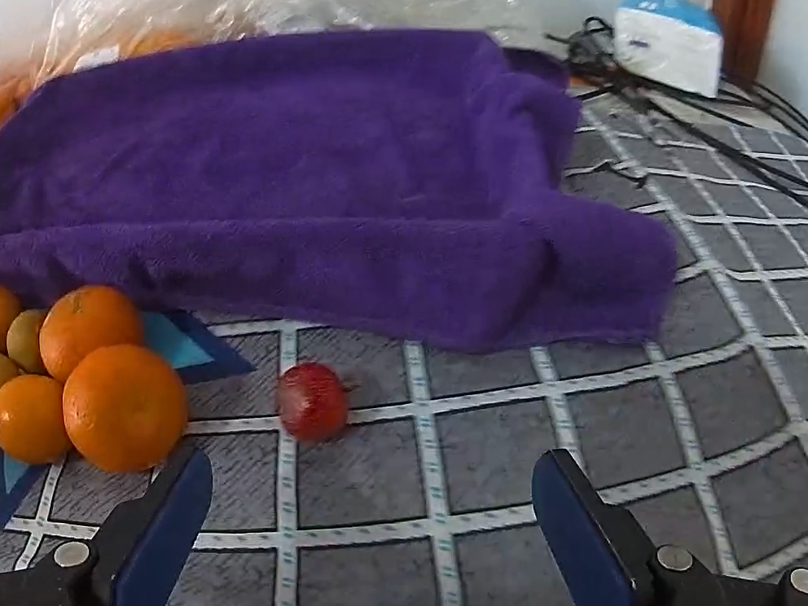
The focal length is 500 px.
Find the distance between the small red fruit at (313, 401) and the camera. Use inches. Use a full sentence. Looking through the camera, the small red fruit at (313, 401) is about 5.7 inches away.
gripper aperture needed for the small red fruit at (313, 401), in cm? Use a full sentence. A grasp on the small red fruit at (313, 401) requires a jaw opening of about 2.2 centimetres.
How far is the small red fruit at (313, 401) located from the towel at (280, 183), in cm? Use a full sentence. The straight-line distance between the small red fruit at (313, 401) and the towel at (280, 183) is 12.6 centimetres.
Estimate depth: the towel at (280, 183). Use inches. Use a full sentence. Looking through the camera, the towel at (280, 183) is about 9.0 inches away.
